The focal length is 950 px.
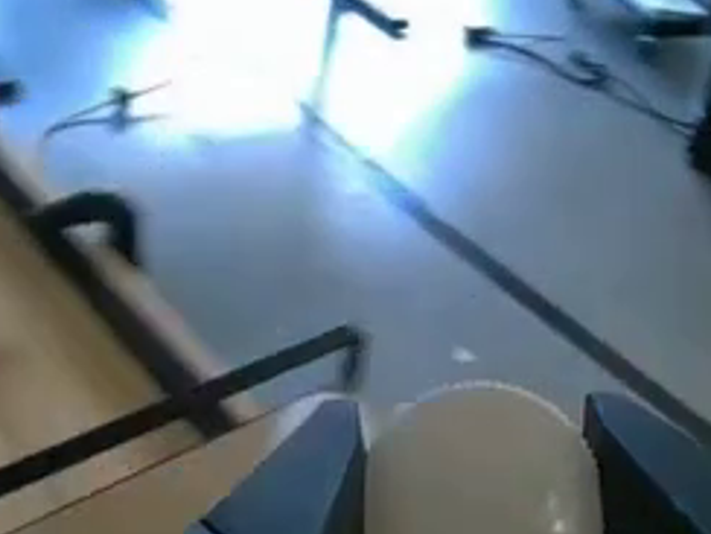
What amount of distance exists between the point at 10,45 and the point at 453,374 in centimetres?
164.8

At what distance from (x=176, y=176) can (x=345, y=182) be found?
42.7cm

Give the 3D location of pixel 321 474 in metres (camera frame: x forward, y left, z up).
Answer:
(0.084, 0.003, -0.018)

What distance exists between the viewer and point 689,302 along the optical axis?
2278 millimetres

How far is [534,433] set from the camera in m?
0.096

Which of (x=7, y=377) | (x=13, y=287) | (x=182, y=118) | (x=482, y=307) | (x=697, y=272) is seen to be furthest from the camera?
(x=182, y=118)

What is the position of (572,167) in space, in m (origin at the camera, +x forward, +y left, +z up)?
(2.709, -0.628, 0.285)

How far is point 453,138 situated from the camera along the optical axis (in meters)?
2.719

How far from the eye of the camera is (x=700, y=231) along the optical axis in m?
2.544

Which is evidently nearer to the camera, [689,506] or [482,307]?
[689,506]

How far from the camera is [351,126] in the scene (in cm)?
268.4

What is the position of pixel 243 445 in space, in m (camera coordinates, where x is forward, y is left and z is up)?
(0.392, 0.046, -0.073)

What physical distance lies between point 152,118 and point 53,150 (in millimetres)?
306

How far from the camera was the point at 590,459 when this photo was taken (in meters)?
0.094

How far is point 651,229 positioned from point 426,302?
30.40 inches

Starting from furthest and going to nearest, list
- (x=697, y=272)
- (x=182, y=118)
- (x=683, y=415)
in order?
(x=182, y=118), (x=697, y=272), (x=683, y=415)

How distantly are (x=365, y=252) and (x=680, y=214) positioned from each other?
3.144 ft

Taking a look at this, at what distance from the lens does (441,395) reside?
9.9cm

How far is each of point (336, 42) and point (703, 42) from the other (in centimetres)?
147.2

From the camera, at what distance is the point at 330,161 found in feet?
8.241

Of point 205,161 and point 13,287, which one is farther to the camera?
point 205,161

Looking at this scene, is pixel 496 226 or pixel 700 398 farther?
pixel 496 226

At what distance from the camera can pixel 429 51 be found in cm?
316.1
